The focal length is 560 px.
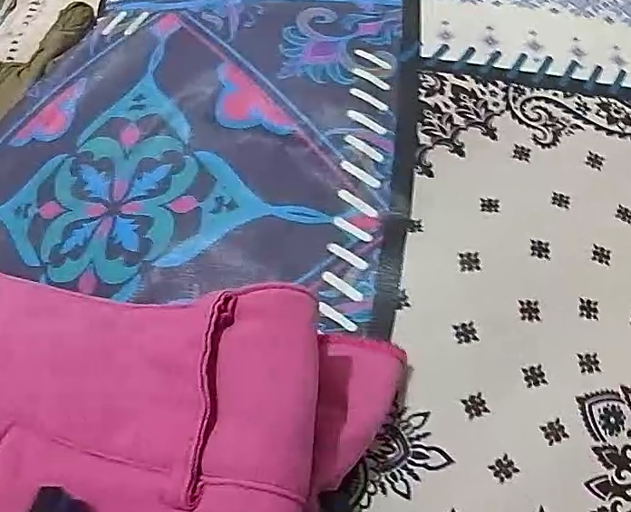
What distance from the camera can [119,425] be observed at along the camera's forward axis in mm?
119

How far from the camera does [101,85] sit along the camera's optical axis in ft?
0.743

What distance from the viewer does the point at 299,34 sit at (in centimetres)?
21.5

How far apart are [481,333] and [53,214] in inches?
6.49

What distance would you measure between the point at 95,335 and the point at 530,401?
0.114 m

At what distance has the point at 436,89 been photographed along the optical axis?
0.646 ft

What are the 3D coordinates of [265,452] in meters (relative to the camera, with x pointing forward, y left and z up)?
(0.109, 0.010, -0.040)

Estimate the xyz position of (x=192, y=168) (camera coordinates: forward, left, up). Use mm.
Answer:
(199, 43, 32)

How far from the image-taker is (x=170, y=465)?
0.110 metres

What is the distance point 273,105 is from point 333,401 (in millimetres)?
117

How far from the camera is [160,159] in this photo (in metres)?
0.204

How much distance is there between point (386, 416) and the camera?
13.9cm

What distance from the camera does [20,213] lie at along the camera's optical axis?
0.213 m

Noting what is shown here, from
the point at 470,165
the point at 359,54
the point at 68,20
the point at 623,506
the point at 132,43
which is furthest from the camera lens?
the point at 68,20

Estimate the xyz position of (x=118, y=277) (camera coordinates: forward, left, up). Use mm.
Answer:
(184, 67, -6)

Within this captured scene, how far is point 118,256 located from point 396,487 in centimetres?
12.2

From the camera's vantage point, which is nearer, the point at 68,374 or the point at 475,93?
the point at 68,374

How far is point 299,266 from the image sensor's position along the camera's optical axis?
6.88 inches

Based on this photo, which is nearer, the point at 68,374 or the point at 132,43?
the point at 68,374

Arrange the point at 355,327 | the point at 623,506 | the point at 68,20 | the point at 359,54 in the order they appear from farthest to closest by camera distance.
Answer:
1. the point at 68,20
2. the point at 359,54
3. the point at 355,327
4. the point at 623,506

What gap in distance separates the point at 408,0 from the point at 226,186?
0.113 metres

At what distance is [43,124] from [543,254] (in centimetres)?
20.7

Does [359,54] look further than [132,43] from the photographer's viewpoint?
No
